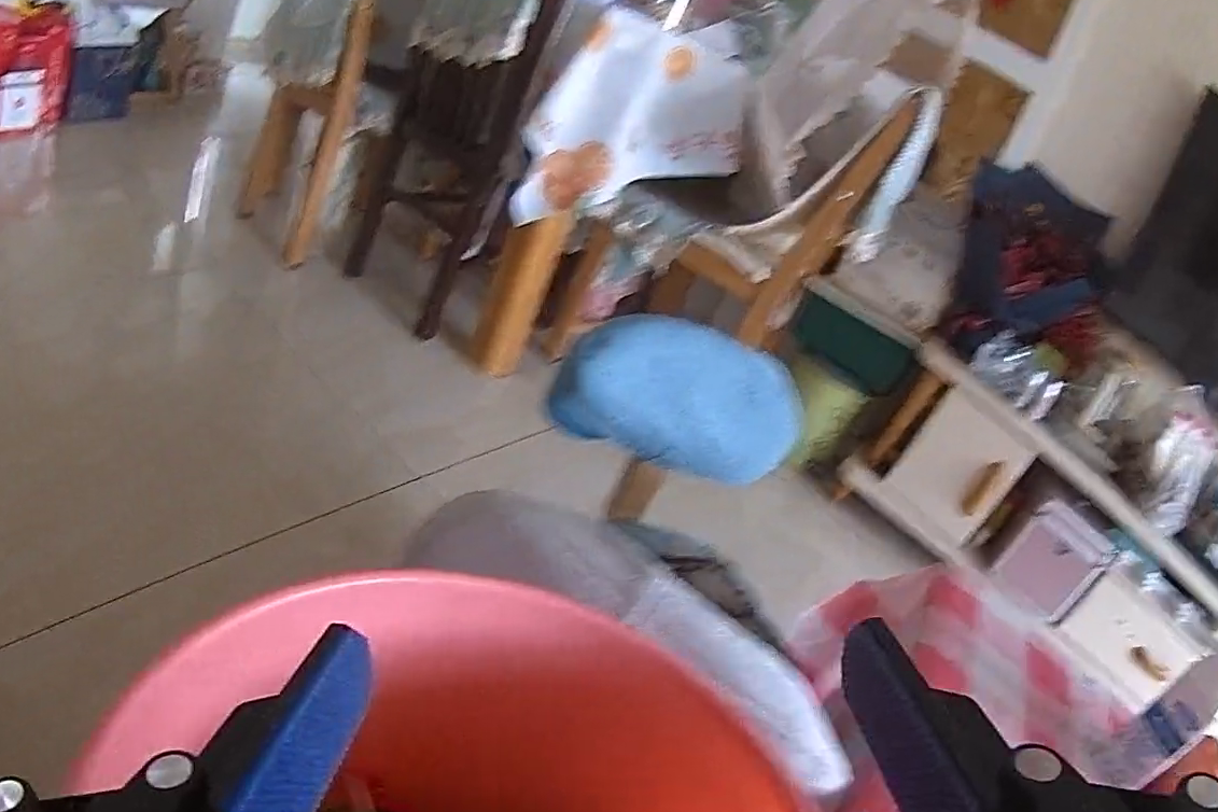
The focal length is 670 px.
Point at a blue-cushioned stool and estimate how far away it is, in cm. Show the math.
Location: (682, 394)
Opposite edges: (646, 315), (695, 474)
Apparent size = sqrt((695 - 646)**2 + (474 - 315)**2) = 166 px
True size ~ 15.8 cm
Depth = focal length * true size / apparent size = 670 * 15.8 / 166 = 63.8 cm
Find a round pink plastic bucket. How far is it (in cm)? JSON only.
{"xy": [527, 725], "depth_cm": 22.5}
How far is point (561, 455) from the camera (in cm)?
124.6
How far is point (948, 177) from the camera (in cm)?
141.5
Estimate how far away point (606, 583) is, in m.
0.300
